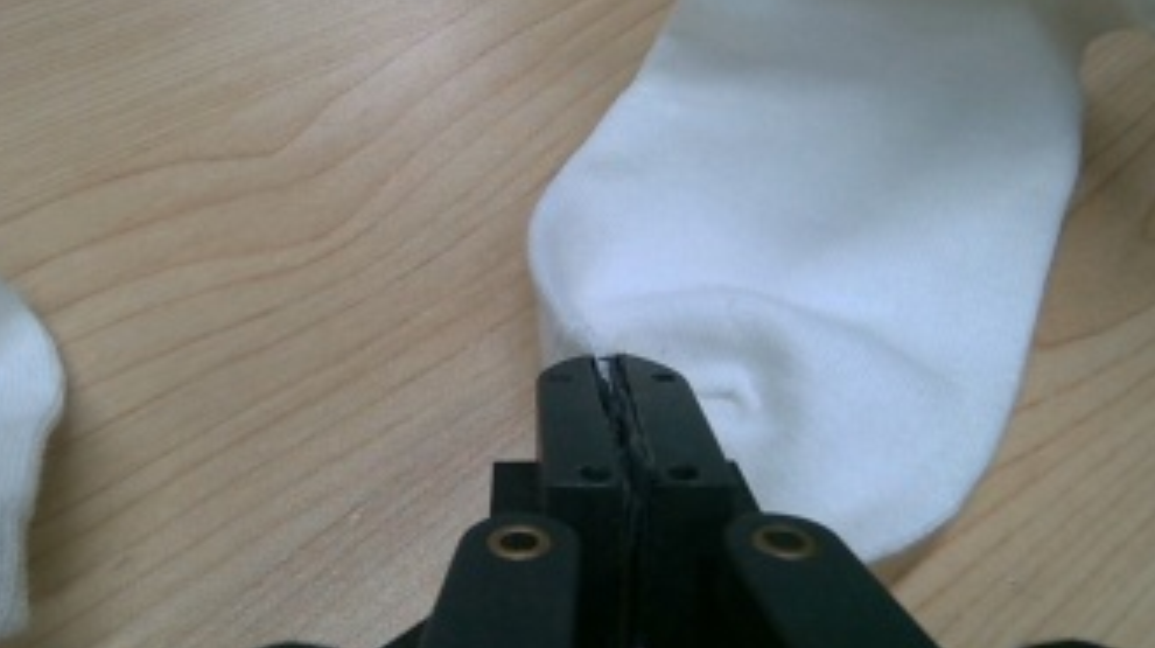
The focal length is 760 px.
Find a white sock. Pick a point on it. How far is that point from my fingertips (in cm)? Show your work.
Where the fingertips would meet: pixel (590, 429), depth: about 11.4 cm
White sock: pixel (796, 229), depth: about 12.7 cm
Ahead = object depth - fingertip depth = 12.7 - 11.4 = 1.3 cm
Right of the fingertips: about 3.6 cm
Down from the fingertips: about -3.3 cm
Total distance = sqrt(ahead^2 + right^2 + down^2) = sqrt(1.3^2 + 3.6^2 + (-3.3)^2) = 5.1 cm
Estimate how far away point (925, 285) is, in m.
0.119
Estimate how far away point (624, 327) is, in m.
0.107
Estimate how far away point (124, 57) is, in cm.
16.0
